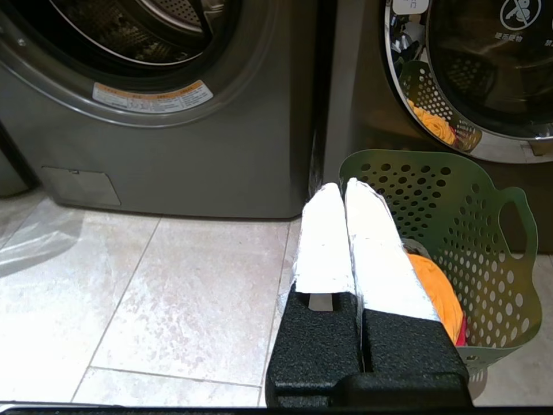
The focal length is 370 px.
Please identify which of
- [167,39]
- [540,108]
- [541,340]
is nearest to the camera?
[540,108]

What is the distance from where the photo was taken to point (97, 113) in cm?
79.1

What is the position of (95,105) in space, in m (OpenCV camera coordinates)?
(-0.361, -0.205, 0.793)

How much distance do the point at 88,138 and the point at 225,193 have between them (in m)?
0.308

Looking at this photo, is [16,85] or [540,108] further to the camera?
[16,85]

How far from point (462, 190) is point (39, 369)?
2.881 feet

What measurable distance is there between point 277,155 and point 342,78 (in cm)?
22.7

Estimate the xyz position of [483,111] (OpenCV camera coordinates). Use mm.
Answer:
(375, -174, 641)

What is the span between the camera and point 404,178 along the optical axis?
730mm

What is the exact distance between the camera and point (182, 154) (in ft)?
2.736

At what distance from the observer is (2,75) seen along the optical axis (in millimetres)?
752

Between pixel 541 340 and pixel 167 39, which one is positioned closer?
pixel 541 340

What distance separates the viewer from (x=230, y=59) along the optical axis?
70.3cm

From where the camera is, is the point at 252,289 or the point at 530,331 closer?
the point at 530,331

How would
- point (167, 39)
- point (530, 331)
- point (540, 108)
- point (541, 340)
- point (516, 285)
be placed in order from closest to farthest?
point (530, 331), point (516, 285), point (540, 108), point (541, 340), point (167, 39)

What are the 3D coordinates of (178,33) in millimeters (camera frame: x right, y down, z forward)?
(-287, -522, 1152)

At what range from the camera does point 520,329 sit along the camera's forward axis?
502 millimetres

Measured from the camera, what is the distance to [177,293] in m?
0.851

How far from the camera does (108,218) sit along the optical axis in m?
1.002

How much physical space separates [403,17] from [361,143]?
0.253 m

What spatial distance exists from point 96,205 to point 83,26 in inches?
16.18

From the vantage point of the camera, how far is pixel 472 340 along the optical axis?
635mm

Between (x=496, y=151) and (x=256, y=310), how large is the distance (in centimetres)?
58.1
